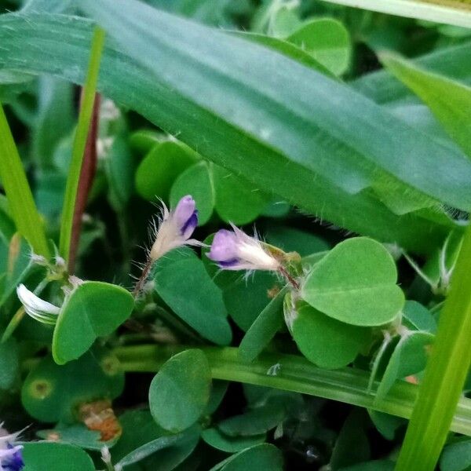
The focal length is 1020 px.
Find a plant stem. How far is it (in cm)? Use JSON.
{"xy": [79, 144], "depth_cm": 10.9}
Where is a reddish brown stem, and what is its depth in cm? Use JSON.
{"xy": [84, 183], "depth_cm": 13.0}
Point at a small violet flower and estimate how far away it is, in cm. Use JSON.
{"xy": [170, 234], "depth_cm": 10.8}
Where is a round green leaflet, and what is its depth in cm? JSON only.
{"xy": [355, 284], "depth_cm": 10.5}
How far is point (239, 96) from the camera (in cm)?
9.2
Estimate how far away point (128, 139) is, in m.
0.142
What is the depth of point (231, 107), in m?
0.090
